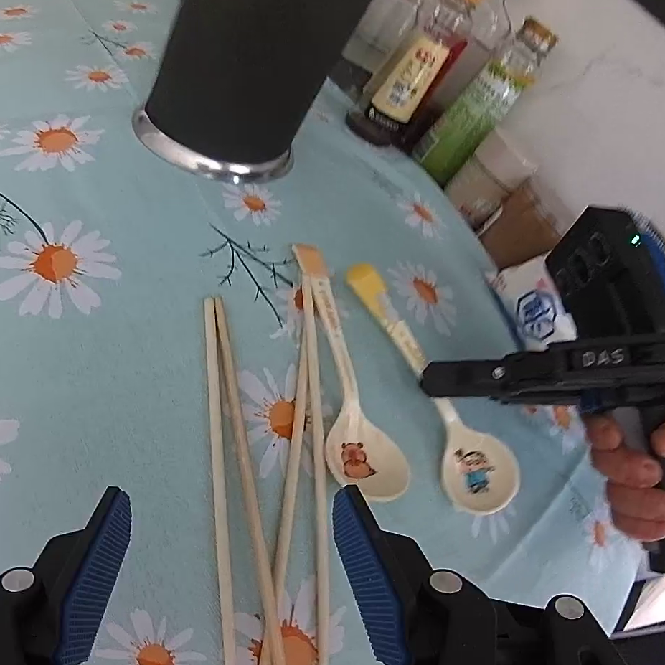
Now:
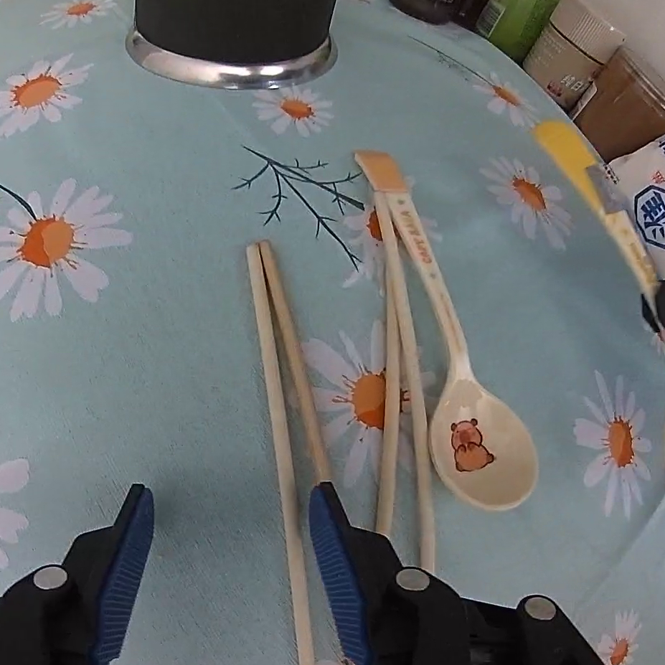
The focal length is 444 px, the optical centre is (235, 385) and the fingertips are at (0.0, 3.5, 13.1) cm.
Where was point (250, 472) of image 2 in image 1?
[190, 455]
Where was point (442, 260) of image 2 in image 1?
[346, 330]
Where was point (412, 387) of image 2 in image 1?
[314, 414]
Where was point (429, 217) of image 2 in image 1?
[341, 298]
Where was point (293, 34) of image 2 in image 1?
[262, 143]
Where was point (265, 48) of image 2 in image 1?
[237, 149]
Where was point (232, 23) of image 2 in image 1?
[218, 124]
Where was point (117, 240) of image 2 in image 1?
[110, 274]
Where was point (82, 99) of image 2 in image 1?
[93, 158]
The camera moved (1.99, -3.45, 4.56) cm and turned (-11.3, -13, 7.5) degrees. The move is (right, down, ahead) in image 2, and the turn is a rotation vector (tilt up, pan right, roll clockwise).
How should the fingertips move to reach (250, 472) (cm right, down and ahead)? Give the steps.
In image 1: (190, 455)
Lens distortion: small
Without the rotation = (190, 455) rotated by (11.3, 13, -7.5) degrees = (295, 365)
Shift in y = 365 − 472 = -107 px
Pixels from centre = 365 − 385 = -20 px
Depth = (focal length × move down − pixels from centre × move ahead) / shift = (444 × (-3.45) − (-20) × 4.56) / (-107) = (-1531.8 − (-91.2)) / (-107) = -1440.6 / (-107) = 13.5 cm
Right of the camera = (x − centre x) × depth / focal length = (250 − 235) × 13.5 / 444 = 0.5 cm
Down from the camera = (y − centre y) × depth / focal length = (472 − 385) × 13.5 / 444 = 2.6 cm
From the fingertips = (right, down, depth) − fingertips = (0.5, 2.6, 13.5) − (0.0, 3.5, 13.1) = (0.5, -0.9, 0.4) cm
Would the fingertips close on that exact spot? maybe
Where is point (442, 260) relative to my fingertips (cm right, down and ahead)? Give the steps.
In image 1: (346, 330)
Lens distortion: too large to triangulate
Depth by eye ≈ 16.3 cm
Right of the camera ≈ 8.5 cm
Down from the camera ≈ -5.1 cm
From the fingertips = (right, down, depth) − fingertips = (8.5, -5.1, 16.3) − (0.0, 3.5, 13.1) = (8.5, -8.6, 3.2) cm
Would the fingertips close on that exact spot? no
